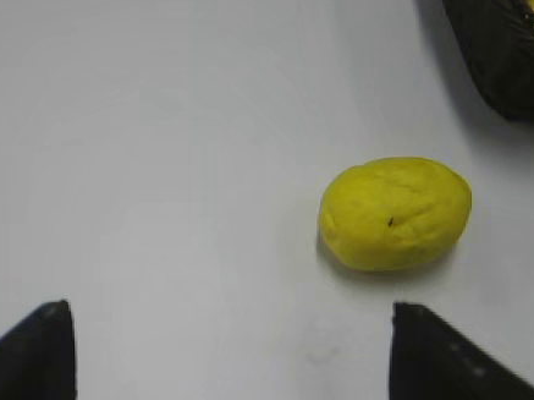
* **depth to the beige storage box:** no beige storage box in view
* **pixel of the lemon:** (395, 212)
